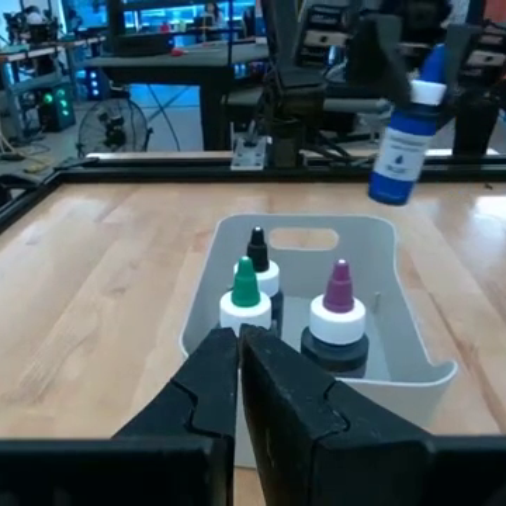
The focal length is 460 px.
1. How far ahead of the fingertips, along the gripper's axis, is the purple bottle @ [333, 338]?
about 10.9 centimeters
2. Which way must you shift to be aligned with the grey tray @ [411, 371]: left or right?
right
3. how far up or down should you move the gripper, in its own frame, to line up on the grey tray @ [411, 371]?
down 10.8 centimeters
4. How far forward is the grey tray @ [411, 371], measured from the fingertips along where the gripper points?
about 14.5 centimeters
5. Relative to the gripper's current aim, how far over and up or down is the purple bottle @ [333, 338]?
right 6.2 centimeters, down 6.3 centimeters
